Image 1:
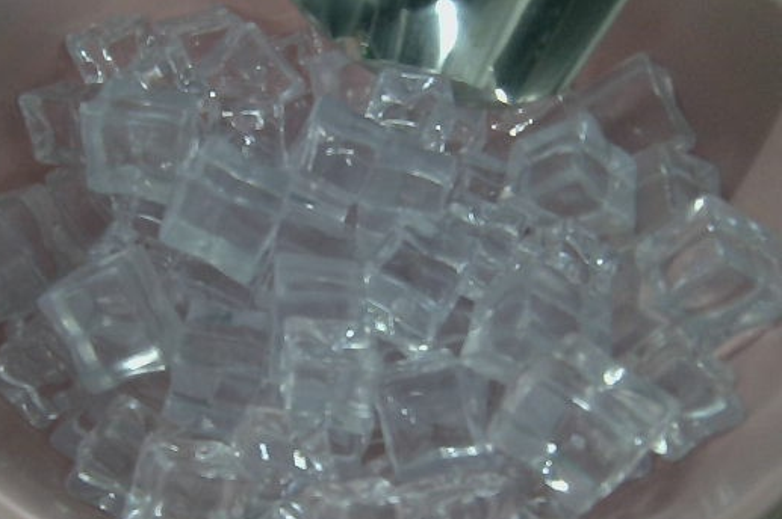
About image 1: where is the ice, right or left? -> Left.
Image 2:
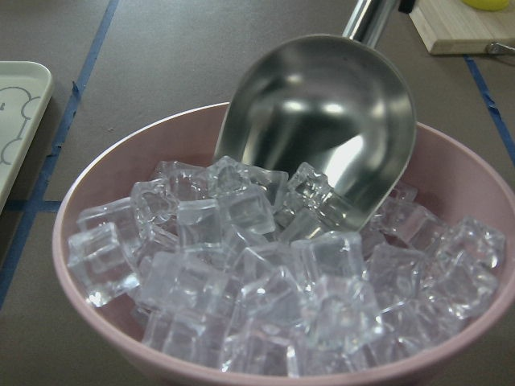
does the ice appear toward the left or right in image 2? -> Left.
